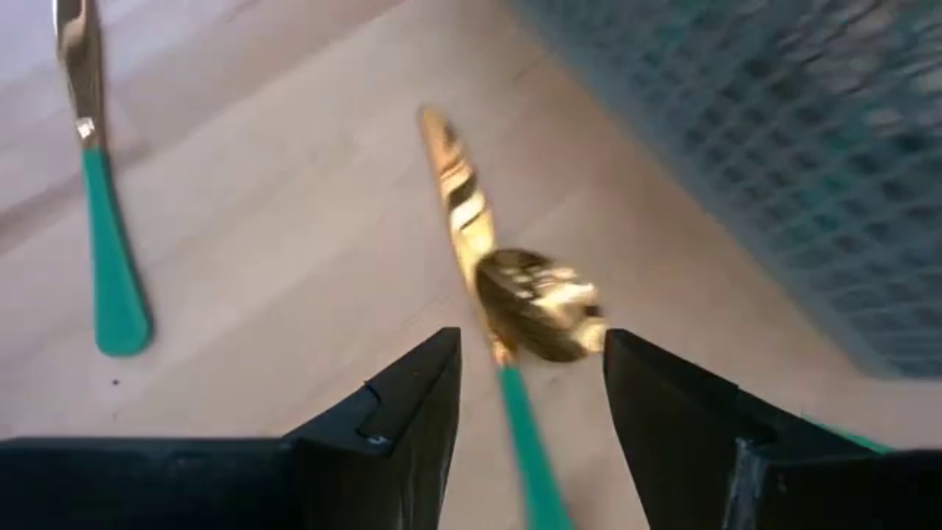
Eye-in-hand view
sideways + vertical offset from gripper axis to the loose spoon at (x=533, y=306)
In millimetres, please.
Right: 14 mm, then down: 27 mm.
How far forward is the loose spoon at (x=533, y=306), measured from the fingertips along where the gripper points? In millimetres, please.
86 mm.
